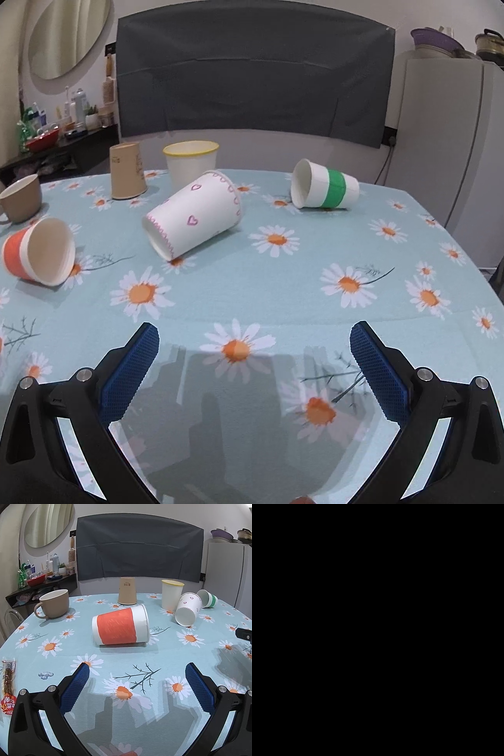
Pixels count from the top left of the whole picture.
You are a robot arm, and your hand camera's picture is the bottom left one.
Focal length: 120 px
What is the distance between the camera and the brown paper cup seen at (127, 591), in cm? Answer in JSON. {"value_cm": 37.3}
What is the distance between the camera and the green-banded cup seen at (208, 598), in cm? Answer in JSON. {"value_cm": 38.6}
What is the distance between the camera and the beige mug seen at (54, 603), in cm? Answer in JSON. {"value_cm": 27.1}
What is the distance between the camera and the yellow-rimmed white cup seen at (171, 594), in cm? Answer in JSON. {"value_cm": 33.6}
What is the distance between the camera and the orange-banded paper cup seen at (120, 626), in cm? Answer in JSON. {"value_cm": 18.5}
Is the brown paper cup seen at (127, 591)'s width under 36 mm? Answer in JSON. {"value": false}
